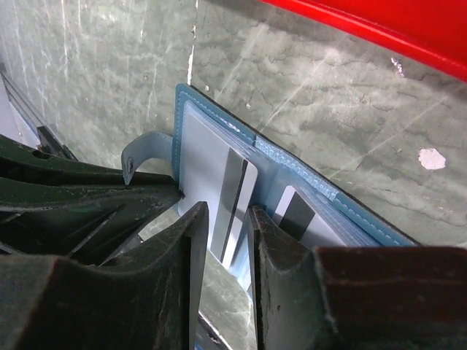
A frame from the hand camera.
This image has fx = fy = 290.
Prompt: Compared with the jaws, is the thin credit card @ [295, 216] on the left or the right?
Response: Right.

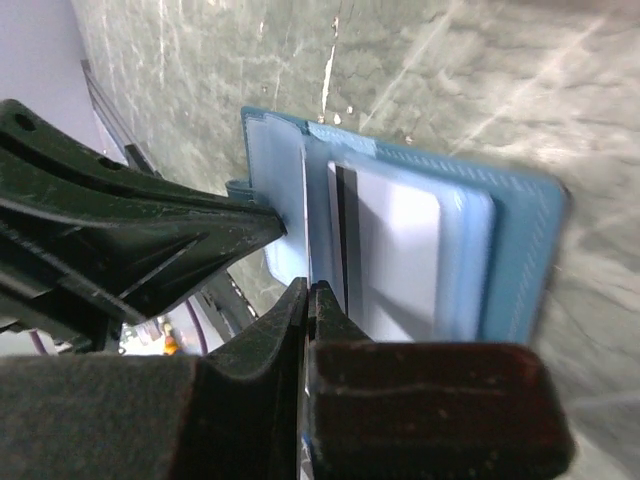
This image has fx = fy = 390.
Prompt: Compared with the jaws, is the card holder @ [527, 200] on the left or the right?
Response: Right.

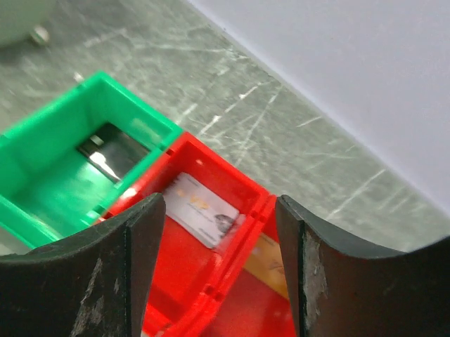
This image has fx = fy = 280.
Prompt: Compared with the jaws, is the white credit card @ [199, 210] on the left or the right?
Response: Left.

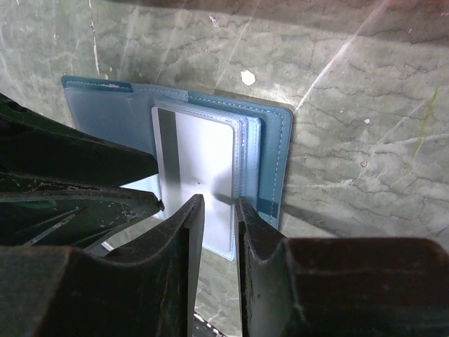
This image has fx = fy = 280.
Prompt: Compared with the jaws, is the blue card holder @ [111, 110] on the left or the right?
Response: Left.

